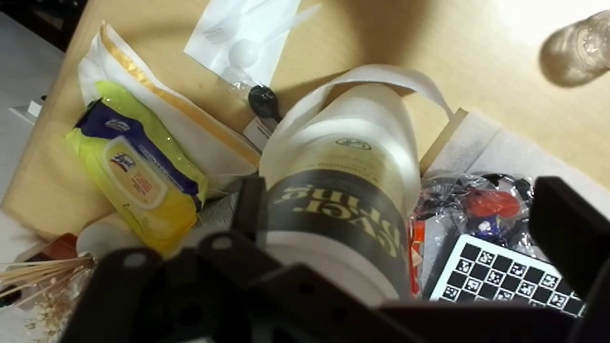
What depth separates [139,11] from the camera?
25.56 inches

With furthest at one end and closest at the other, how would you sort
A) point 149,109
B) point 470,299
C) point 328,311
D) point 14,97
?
1. point 14,97
2. point 149,109
3. point 470,299
4. point 328,311

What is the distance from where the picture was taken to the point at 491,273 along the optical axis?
0.600 meters

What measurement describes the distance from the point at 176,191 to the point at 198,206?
0.116 ft

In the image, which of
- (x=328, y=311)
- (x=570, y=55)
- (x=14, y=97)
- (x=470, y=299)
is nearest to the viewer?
(x=328, y=311)

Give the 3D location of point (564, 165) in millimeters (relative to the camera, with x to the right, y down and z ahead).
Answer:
(319, -8, 599)

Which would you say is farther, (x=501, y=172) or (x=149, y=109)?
(x=149, y=109)

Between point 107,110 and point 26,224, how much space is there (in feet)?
0.910

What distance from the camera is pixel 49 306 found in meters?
0.614

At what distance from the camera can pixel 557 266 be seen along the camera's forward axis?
14.6 cm

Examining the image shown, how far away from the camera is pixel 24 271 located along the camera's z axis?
0.615 m

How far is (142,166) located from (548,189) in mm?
590

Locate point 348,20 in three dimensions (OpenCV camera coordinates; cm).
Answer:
(5.4, -18.9, 60.3)

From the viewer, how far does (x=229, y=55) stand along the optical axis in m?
0.641

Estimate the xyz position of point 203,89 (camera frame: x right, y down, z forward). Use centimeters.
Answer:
(-13.7, -11.2, 66.1)

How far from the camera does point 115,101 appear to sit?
643 mm

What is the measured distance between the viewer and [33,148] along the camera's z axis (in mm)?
739

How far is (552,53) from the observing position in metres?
0.573

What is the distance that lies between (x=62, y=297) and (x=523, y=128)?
2.003ft

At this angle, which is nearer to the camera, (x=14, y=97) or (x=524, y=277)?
(x=524, y=277)

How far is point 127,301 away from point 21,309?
0.652 metres

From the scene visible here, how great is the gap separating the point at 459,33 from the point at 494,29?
0.041 metres

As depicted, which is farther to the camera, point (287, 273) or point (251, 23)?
point (251, 23)
